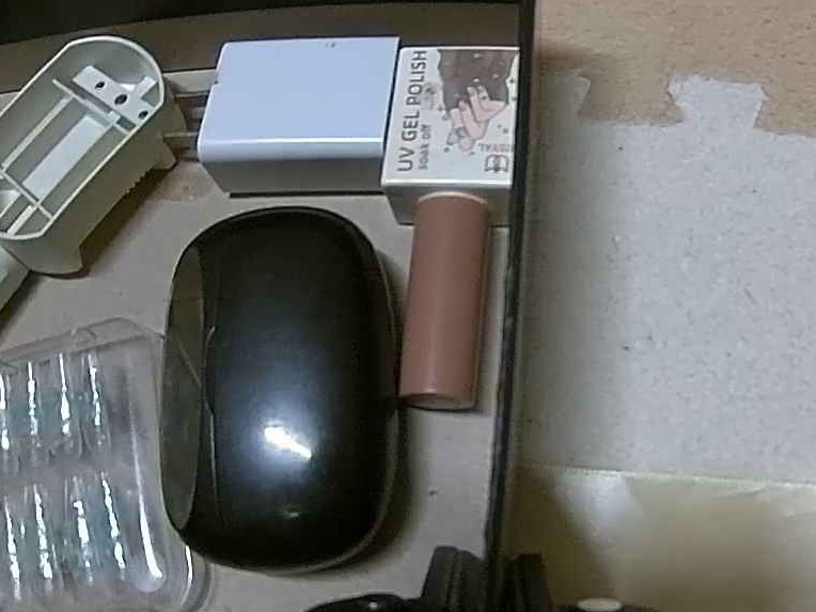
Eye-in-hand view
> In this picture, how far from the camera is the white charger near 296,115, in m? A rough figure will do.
0.17 m.
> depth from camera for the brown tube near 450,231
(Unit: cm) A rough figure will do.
17 cm.
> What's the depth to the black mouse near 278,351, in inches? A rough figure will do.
6 in.
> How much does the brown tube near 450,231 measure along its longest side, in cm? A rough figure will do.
5 cm.
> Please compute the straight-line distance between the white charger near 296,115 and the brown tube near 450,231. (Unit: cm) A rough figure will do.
5 cm.
